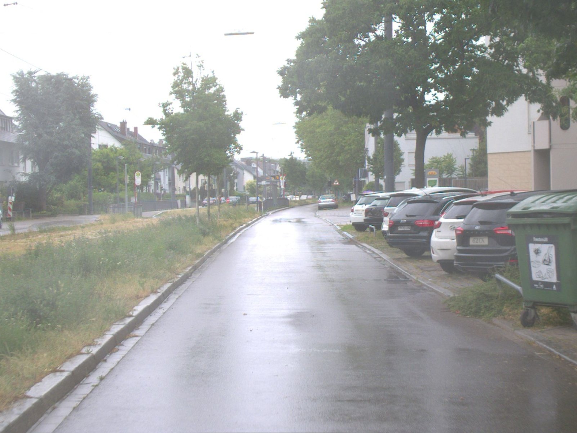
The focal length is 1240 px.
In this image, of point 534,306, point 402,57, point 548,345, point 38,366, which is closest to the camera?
point 38,366

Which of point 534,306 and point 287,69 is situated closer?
point 534,306

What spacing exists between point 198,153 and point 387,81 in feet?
23.8

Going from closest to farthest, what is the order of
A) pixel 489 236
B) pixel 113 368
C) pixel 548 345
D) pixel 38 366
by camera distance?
pixel 38 366 < pixel 113 368 < pixel 548 345 < pixel 489 236

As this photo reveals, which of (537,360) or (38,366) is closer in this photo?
(38,366)

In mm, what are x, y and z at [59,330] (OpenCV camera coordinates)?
(-2218, 1093, 11937)

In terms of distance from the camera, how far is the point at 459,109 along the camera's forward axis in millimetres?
41721

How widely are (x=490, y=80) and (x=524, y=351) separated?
94.0ft

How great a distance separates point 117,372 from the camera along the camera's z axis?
10.5 metres

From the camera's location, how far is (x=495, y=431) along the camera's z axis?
26.3 feet

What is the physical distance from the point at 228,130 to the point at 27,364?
109ft

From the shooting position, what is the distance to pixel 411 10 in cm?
3877

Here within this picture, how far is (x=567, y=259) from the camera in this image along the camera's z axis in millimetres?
12929

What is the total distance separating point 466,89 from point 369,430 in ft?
115

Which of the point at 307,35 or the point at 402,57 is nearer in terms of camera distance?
the point at 402,57

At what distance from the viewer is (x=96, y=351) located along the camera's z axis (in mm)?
10969

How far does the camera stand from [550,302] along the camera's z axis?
523 inches

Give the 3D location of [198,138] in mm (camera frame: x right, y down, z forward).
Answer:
(-3098, -2674, 42271)

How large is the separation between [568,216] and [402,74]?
92.9 feet

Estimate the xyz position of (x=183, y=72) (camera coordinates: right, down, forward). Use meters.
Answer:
(-3.60, -4.90, 42.35)

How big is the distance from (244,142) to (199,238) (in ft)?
55.8

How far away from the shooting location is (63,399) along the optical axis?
9.18 meters

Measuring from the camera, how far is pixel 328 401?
9119mm
